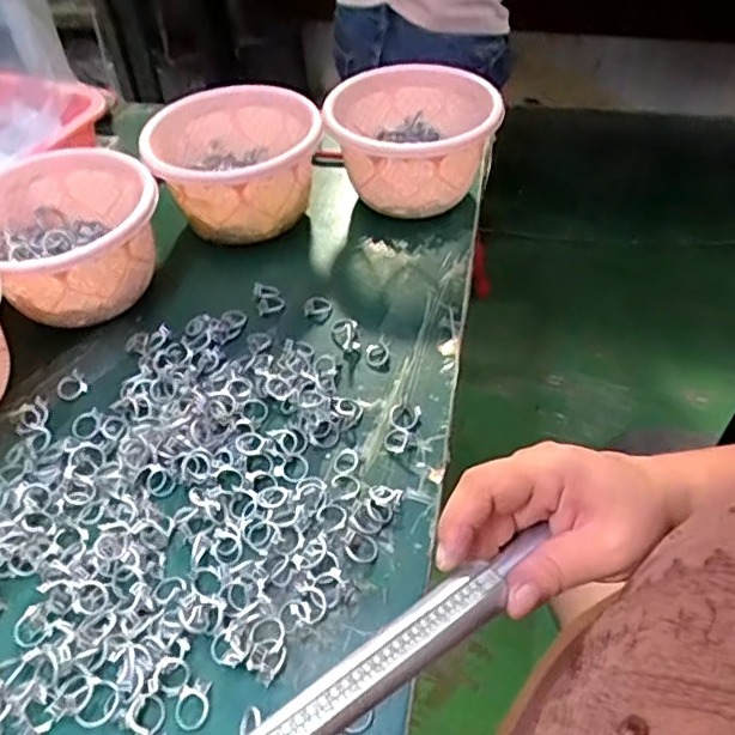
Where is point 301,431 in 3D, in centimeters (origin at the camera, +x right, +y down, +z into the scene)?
(-4.4, 4.2, 43.6)

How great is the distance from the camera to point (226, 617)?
1.162 ft

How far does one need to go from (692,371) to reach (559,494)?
52.66 inches

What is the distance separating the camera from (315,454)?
1.396ft

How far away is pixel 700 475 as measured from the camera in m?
0.317

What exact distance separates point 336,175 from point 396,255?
10.6 cm

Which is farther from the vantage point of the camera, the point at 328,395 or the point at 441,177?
the point at 441,177

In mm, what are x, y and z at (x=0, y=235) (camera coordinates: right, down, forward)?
(-284, -102, 515)

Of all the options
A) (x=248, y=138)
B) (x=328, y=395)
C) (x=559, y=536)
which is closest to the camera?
(x=559, y=536)

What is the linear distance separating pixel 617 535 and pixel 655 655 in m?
0.071

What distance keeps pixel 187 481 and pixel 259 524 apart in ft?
0.186

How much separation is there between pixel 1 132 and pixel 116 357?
325mm

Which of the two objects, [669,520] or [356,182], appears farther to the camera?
[356,182]

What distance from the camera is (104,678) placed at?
1.100 feet

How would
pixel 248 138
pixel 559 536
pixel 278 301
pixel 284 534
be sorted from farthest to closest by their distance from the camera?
pixel 248 138 → pixel 278 301 → pixel 284 534 → pixel 559 536

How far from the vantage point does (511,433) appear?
1269mm

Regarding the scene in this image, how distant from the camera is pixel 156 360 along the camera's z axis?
480mm

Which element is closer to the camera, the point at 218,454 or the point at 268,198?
the point at 218,454

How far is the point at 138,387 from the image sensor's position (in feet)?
1.504

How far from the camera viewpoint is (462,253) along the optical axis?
1.796 feet

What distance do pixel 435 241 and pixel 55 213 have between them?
315 millimetres

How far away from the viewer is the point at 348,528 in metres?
0.383

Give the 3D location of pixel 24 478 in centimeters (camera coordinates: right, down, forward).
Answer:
(-21.6, 7.0, 41.8)
